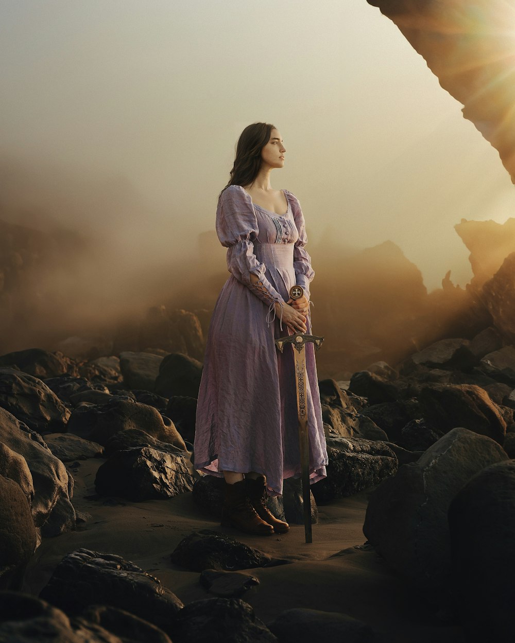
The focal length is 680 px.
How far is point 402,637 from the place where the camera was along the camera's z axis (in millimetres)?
2408

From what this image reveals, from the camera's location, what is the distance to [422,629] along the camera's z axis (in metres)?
2.48

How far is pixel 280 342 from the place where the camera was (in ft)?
12.8

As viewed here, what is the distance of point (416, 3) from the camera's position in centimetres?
1184

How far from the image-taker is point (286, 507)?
455 centimetres

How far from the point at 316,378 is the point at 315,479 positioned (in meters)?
0.62

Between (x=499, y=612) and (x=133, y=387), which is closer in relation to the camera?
(x=499, y=612)

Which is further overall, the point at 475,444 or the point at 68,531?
the point at 68,531

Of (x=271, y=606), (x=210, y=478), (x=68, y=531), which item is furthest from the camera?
(x=210, y=478)

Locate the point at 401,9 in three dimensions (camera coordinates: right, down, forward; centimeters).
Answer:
(252, -549, 1194)

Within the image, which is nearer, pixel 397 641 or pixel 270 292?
pixel 397 641

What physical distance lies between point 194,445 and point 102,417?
3200mm

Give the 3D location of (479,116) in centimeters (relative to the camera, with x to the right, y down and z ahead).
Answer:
(460, -425, 1409)

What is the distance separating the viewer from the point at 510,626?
2174mm

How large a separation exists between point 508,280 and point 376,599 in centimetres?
4751

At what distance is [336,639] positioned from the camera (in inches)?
88.7

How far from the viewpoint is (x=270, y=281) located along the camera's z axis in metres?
4.11

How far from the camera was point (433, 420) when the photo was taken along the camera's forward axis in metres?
9.60

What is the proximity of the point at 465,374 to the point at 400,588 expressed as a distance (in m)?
27.8

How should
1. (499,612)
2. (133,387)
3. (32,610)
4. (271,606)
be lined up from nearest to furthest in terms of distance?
1. (32,610)
2. (499,612)
3. (271,606)
4. (133,387)

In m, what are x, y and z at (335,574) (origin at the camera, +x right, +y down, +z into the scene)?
(0.33, 1.07, 2.86)

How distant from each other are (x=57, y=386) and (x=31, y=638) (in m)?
15.5

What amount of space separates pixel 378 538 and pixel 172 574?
3.06ft
